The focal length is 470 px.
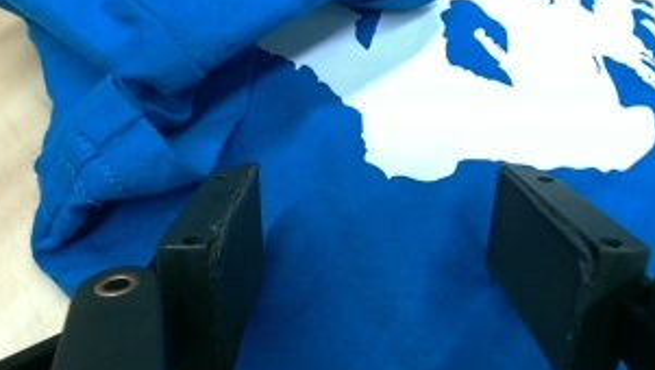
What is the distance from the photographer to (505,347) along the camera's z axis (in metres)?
0.092

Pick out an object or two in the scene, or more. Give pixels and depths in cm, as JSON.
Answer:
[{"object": "blue cloth", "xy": [390, 299], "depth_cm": 10.2}, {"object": "bunched sleeve", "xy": [118, 125], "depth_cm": 9.7}]

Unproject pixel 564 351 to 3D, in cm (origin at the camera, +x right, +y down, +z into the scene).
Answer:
(3.6, 2.5, 7.0)

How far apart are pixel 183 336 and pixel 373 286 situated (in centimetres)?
4.5

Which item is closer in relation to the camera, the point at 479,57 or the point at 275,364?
the point at 275,364

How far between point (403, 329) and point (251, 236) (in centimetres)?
3.8

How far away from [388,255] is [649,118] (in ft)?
0.258

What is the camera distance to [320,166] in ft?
0.384

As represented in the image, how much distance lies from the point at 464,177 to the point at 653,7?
0.273ft

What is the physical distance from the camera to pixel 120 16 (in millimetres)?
117

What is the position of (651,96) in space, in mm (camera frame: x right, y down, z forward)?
(86, -23, 123)

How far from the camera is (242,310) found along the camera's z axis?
82 mm

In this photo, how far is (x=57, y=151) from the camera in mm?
100

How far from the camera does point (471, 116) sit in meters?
0.123

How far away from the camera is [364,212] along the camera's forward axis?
111mm

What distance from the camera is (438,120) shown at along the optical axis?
123mm

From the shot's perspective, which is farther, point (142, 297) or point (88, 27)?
point (88, 27)

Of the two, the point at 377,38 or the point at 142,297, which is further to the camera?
the point at 377,38
